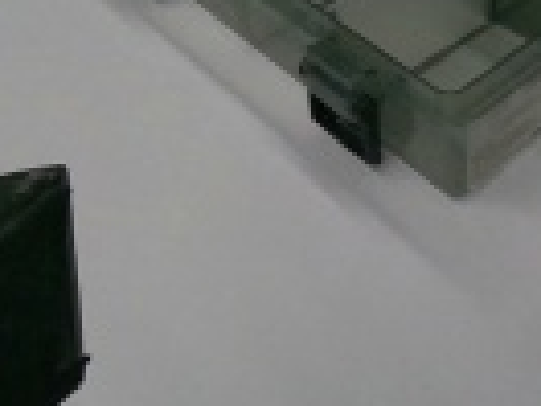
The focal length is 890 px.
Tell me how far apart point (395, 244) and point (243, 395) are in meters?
0.055

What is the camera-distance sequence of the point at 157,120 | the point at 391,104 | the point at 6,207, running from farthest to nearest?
the point at 157,120, the point at 391,104, the point at 6,207

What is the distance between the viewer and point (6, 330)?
8.2 centimetres

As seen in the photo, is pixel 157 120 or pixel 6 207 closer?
pixel 6 207

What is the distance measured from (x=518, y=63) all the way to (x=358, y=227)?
0.062 m

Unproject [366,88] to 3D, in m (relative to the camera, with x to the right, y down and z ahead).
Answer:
(0.026, -0.030, 0.232)

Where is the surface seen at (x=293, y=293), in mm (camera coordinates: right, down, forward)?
(7, 23, 233)

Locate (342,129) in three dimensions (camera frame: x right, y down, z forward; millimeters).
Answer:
(21, -21, 254)

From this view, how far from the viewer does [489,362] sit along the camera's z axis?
0.208 metres

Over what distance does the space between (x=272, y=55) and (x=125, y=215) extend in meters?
0.071

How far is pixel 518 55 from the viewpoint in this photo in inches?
8.44

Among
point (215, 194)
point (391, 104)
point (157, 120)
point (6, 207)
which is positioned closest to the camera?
point (6, 207)

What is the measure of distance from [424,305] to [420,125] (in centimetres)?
4.6

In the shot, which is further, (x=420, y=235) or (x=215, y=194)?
(x=215, y=194)

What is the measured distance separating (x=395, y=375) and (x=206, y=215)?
0.074 metres

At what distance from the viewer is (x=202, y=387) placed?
0.222 meters

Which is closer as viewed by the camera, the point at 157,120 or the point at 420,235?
the point at 420,235

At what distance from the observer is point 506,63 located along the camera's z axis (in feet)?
0.699

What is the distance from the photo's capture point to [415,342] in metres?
0.216

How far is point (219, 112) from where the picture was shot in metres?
0.282

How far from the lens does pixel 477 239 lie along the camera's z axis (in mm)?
231

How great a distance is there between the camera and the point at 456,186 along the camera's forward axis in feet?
0.778
